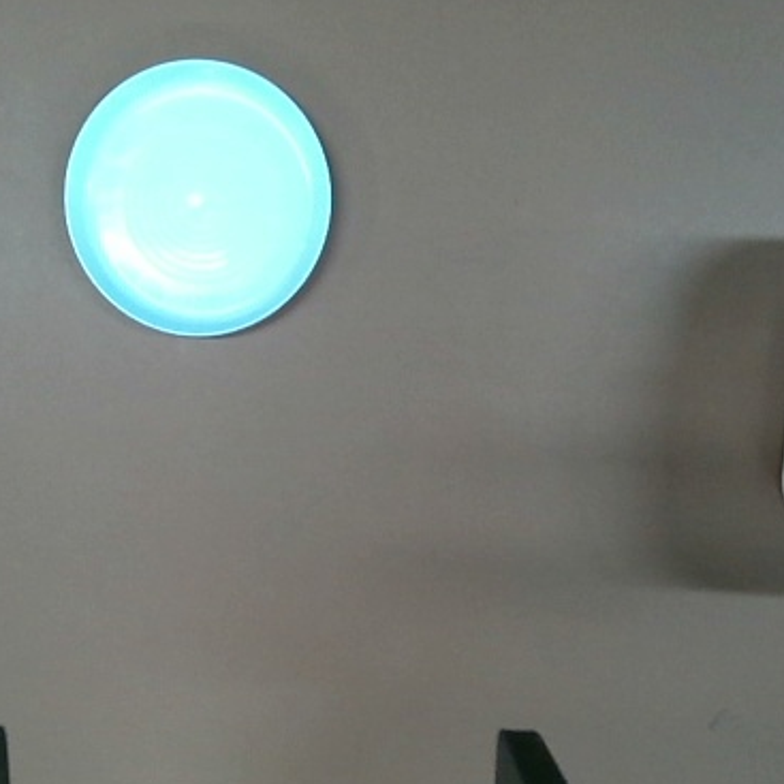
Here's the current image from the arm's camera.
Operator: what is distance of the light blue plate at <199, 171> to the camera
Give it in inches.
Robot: About 22.8 inches from the camera.
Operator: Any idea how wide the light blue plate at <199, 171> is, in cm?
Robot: I'd say 18.4 centimeters.
